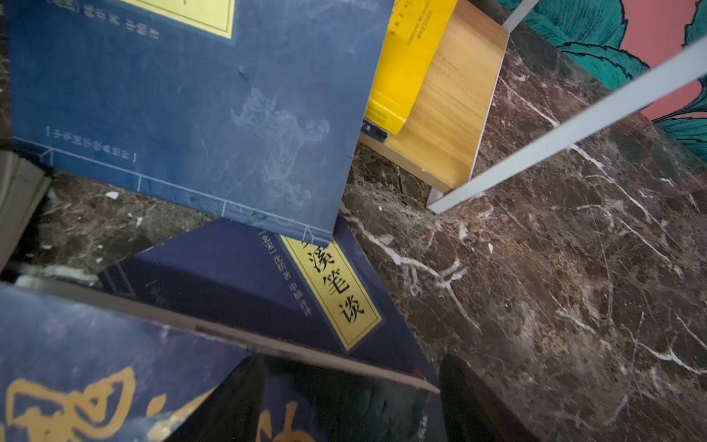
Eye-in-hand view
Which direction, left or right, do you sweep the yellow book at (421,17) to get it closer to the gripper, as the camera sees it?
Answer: left
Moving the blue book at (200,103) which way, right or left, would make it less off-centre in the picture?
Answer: right
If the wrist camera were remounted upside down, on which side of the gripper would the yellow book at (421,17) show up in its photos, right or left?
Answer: left
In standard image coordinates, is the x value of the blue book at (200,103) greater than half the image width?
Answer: no
